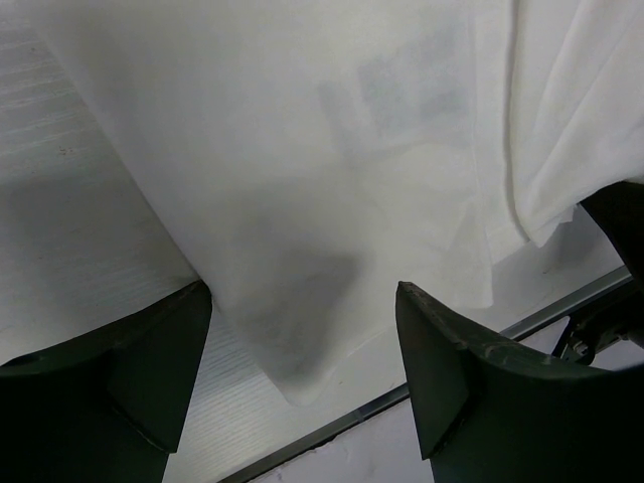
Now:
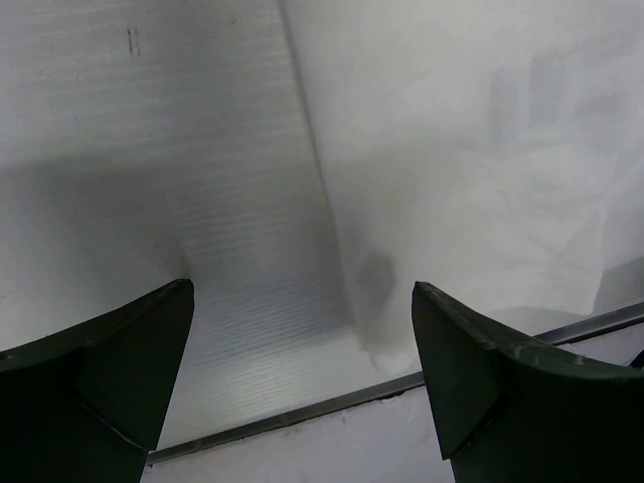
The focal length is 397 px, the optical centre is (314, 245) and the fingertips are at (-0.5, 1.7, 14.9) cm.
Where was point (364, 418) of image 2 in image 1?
[302, 469]
